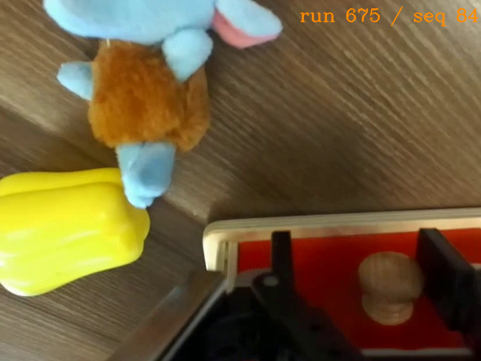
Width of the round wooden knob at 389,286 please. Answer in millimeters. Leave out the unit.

22

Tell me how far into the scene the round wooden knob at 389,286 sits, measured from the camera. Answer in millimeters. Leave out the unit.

155

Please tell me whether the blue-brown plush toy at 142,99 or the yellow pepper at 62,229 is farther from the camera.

yellow pepper

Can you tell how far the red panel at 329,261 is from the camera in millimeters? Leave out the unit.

184

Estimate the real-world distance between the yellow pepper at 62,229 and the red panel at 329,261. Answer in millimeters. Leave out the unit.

107

